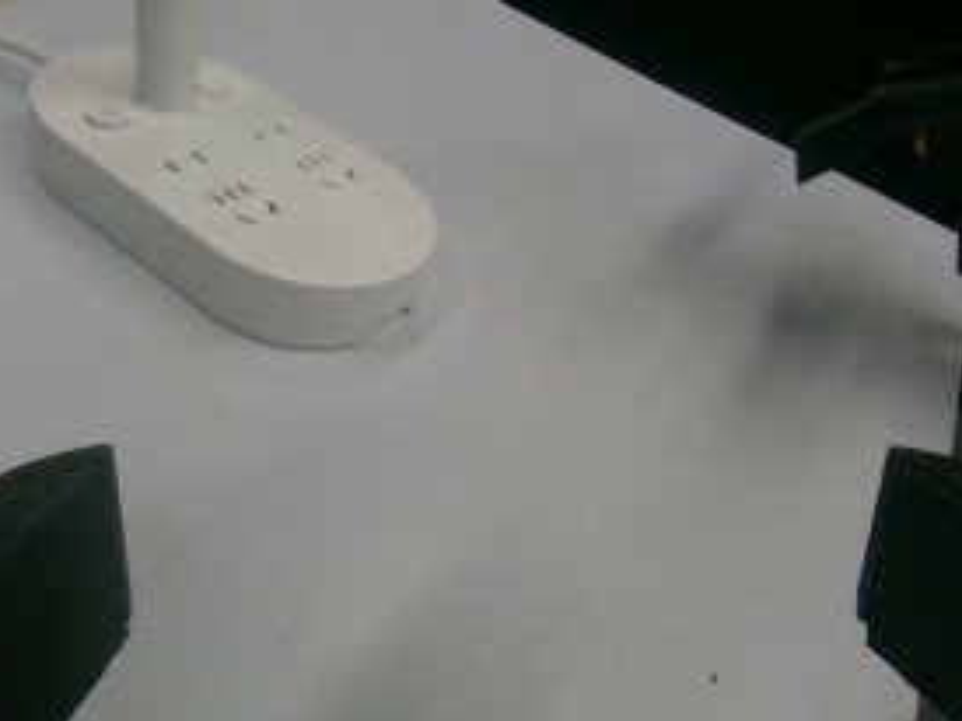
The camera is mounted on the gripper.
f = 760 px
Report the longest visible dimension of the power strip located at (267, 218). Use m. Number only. 0.175
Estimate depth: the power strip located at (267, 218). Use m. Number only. 0.269
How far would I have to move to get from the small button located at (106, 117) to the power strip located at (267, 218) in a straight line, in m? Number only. 0.077
